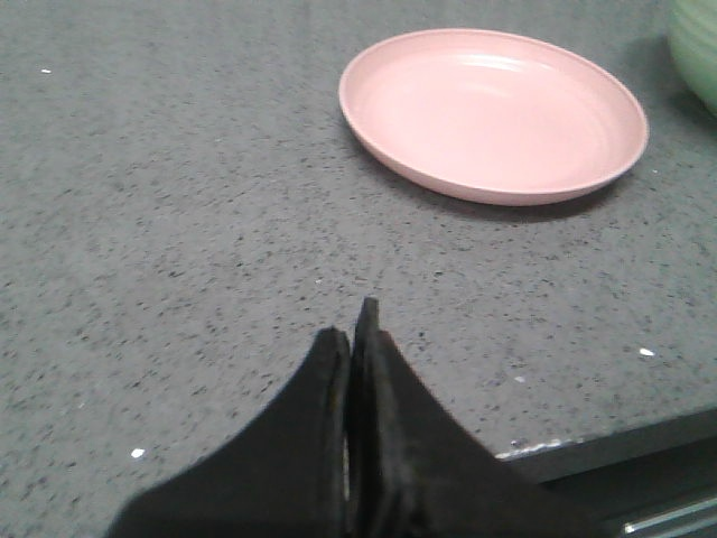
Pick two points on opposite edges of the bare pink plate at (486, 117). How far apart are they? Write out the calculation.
Actual size ≈ 19.1 cm
Edges: (339, 92), (645, 143)
Apparent size = √((645 − 339)² + (143 − 92)²) = 310 px
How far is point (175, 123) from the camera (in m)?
0.38
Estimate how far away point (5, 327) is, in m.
0.25
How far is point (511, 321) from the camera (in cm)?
26.6
